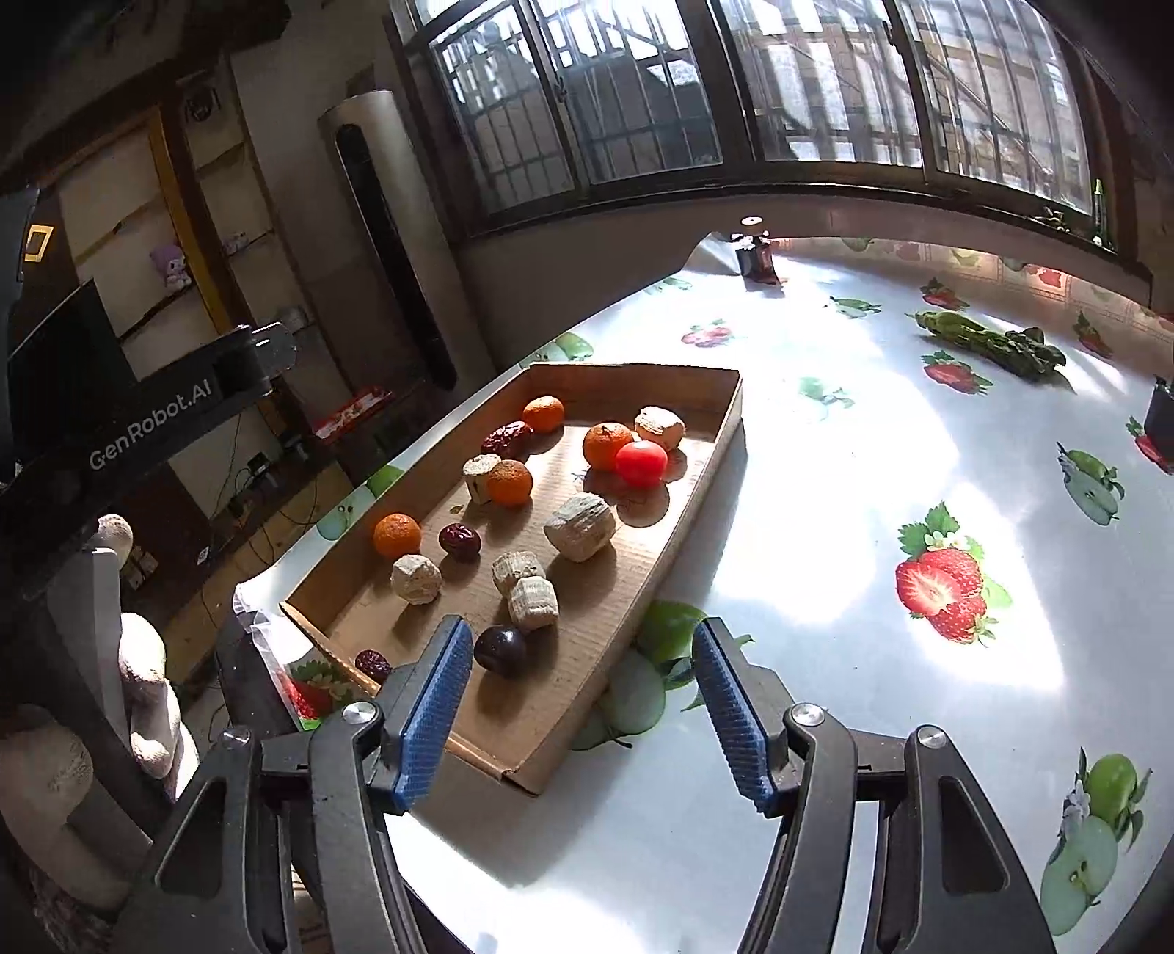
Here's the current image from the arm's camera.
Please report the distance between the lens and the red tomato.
Approx. 273 millimeters
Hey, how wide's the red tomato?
Approx. 32 millimeters
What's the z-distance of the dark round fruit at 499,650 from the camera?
Approx. 199 millimeters
